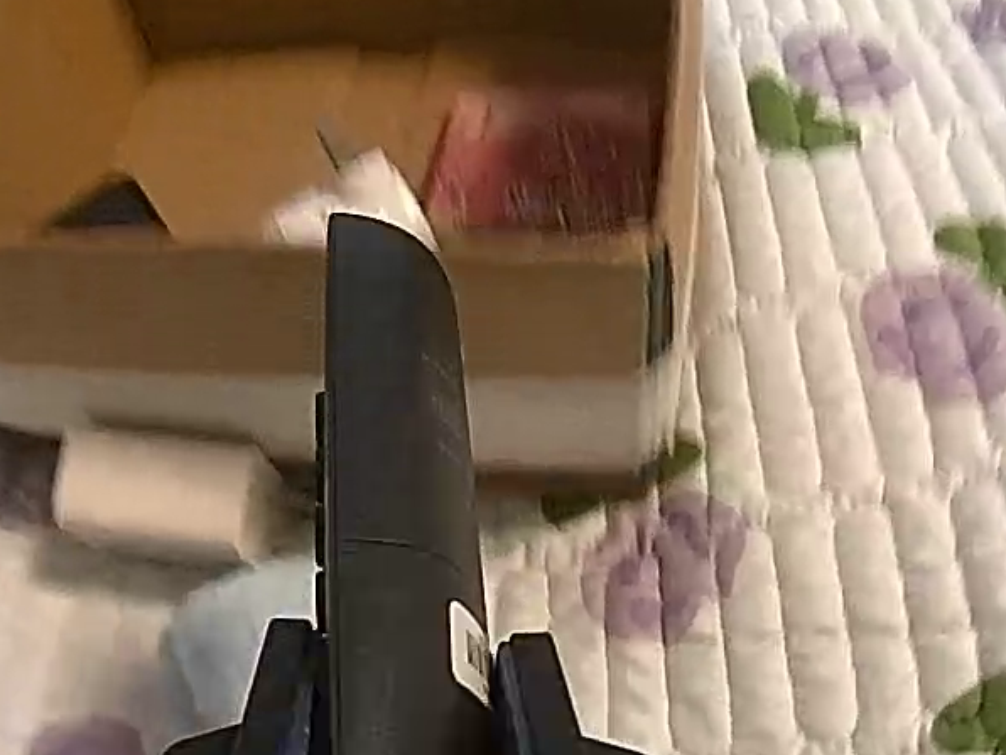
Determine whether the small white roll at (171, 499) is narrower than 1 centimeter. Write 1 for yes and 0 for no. 0
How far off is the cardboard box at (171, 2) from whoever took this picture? 36.8 centimeters
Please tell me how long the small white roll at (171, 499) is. 5.8 centimeters
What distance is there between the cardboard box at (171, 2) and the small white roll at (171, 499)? 21.2 centimeters
